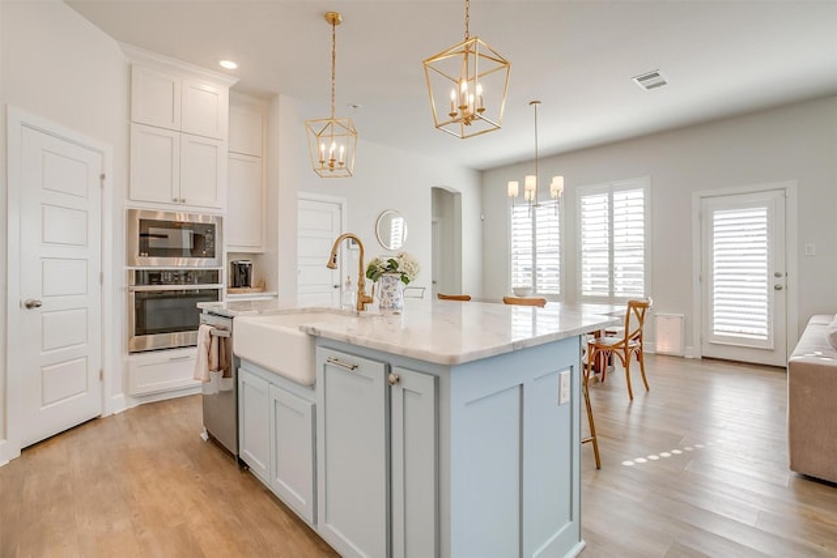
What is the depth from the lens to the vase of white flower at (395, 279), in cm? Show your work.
Edges: (398, 253), (397, 313)
Real span across the view ≈ 32.7 cm
Apparent span = sqrt((398 - 397)^2 + (313 - 253)^2) = 60 px
Focal length ≈ 410 px
Depth = focal length * real span / apparent span = 410 * 32.7 / 60 = 223.5 cm
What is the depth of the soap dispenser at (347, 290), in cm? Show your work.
Edges: (349, 275), (348, 309)
Real span across the view ≈ 20.2 cm
Apparent span = sqrt((349 - 348)^2 + (309 - 275)^2) = 34 px
Depth = focal length * real span / apparent span = 410 * 20.2 / 34 = 243.6 cm
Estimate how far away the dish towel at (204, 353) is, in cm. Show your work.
Edges: (209, 325), (204, 382)
Real span across the view ≈ 34.5 cm
Apparent span = sqrt((209 - 204)^2 + (382 - 325)^2) = 57 px
Depth = focal length * real span / apparent span = 410 * 34.5 / 57 = 248.2 cm
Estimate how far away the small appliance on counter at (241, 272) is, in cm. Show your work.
Edges: (241, 259), (241, 288)
Real span across the view ≈ 31.4 cm
Apparent span = 288 - 259 = 29 px
Depth = focal length * real span / apparent span = 410 * 31.4 / 29 = 443.9 cm
